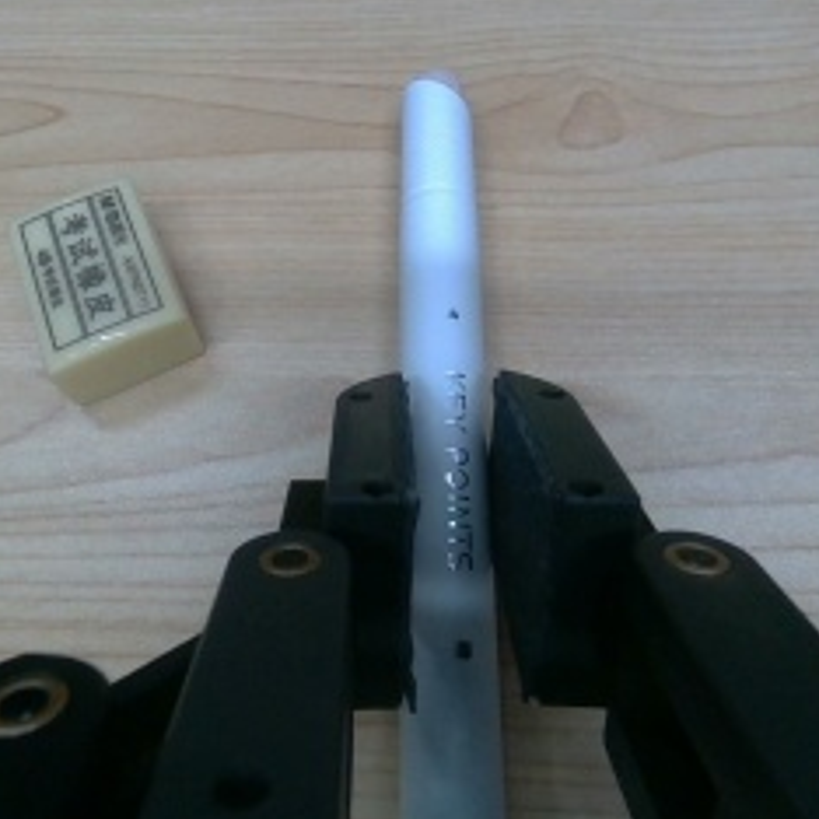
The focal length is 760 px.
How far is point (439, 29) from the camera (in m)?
0.155
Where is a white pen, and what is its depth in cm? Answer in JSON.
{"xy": [449, 729], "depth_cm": 8.0}
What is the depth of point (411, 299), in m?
0.107
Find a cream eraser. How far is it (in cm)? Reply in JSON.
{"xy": [113, 323], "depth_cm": 11.6}
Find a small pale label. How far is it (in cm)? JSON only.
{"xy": [82, 246], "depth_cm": 12.2}
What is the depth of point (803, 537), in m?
0.107
